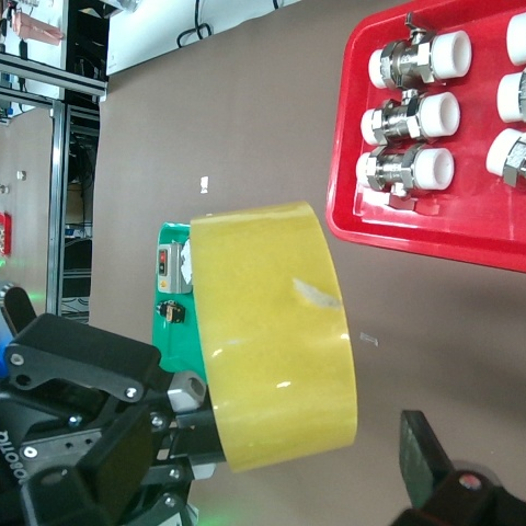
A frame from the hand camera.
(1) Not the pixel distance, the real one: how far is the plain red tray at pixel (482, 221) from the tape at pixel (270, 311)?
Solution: 342 millimeters
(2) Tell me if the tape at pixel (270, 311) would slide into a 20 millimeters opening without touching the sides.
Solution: nope
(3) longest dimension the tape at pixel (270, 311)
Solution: 85 millimeters
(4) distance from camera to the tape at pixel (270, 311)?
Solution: 131 millimeters
